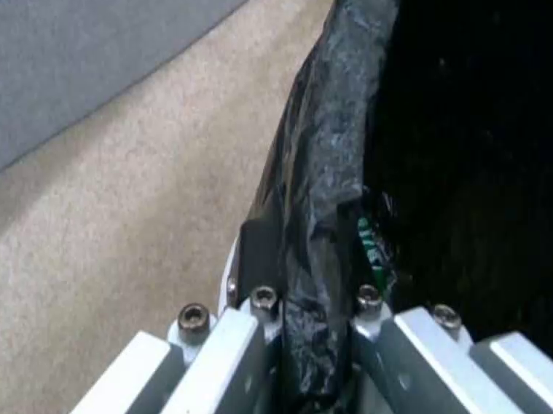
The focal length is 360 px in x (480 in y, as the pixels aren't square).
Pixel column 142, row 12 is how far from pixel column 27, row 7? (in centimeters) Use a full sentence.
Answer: Measured point to point, pixel column 27, row 7 and pixel column 142, row 12 are 14.5 centimeters apart.
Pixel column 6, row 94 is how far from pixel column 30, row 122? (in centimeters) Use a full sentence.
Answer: Measured point to point, pixel column 30, row 122 and pixel column 6, row 94 are 4.4 centimeters apart.
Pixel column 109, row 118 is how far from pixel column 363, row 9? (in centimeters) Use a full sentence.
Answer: Measured point to point, pixel column 363, row 9 and pixel column 109, row 118 are 47.6 centimeters apart.
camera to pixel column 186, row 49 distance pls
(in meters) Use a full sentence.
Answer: The z-distance from the camera to pixel column 186, row 49 is 0.574 meters.
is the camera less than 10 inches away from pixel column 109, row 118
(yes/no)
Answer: No
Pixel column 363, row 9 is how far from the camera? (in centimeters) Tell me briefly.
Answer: Pixel column 363, row 9 sits 11.5 centimeters from the camera.
